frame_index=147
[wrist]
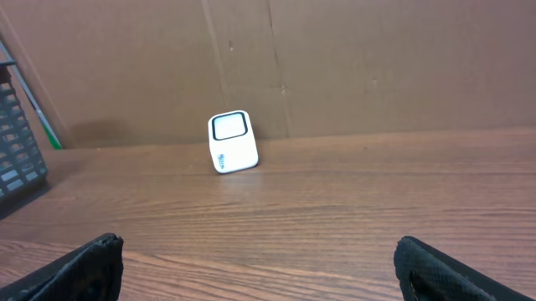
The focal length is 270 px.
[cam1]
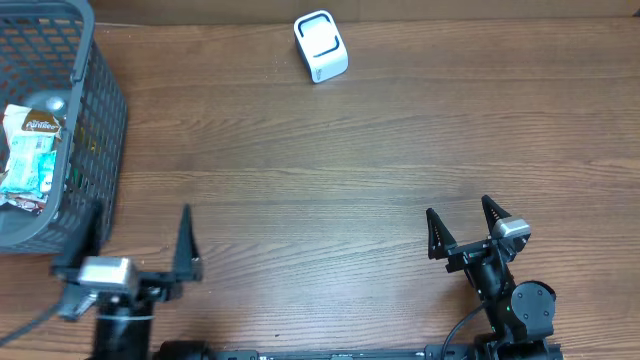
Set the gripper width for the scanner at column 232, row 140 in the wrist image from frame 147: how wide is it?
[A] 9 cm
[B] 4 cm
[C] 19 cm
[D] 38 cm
A
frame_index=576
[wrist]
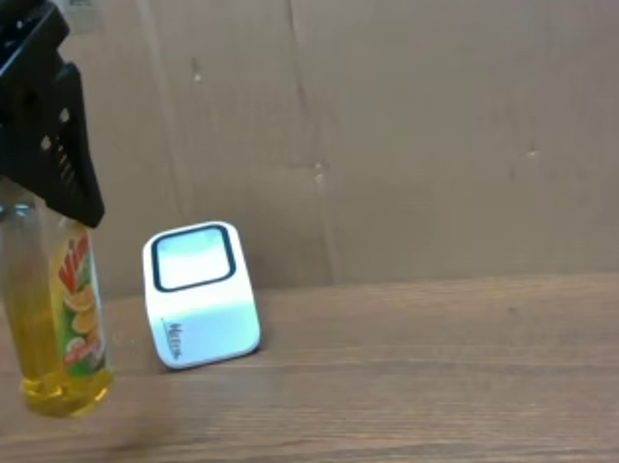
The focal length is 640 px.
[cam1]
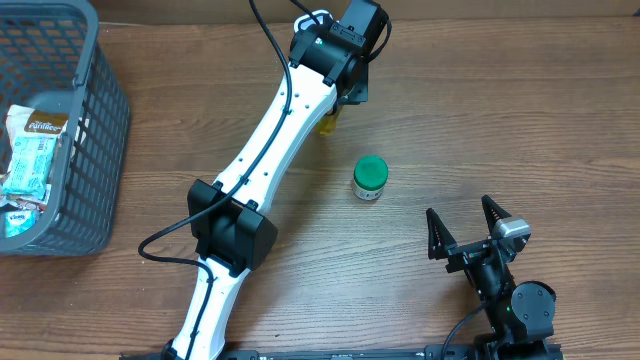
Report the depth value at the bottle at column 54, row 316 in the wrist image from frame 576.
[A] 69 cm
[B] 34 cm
B
